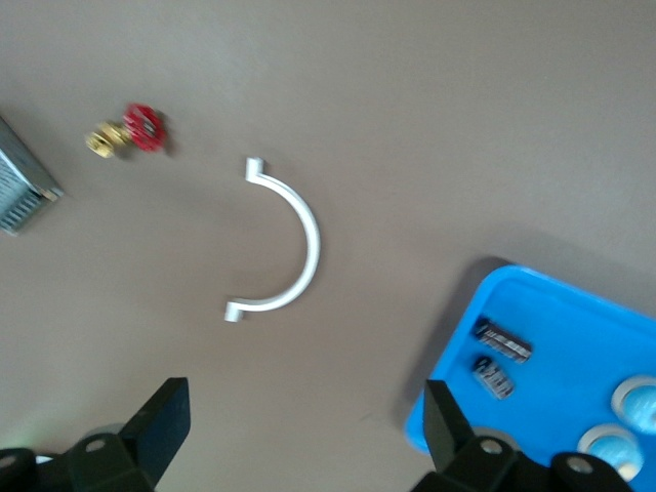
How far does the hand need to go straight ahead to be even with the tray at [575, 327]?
30.3 cm in the pointing direction.

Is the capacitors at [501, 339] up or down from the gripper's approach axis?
It's down.

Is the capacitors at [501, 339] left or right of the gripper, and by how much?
Roughly 20.5 cm right.

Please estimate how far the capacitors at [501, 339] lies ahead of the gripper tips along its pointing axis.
28.5 cm more.

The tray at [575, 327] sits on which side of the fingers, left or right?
Right, as far as I can tell.

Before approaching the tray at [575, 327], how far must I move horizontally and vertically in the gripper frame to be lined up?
Move 30.1 cm right and 5.6 cm down.

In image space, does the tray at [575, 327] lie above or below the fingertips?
The tray at [575, 327] appears above the fingertips in the picture.

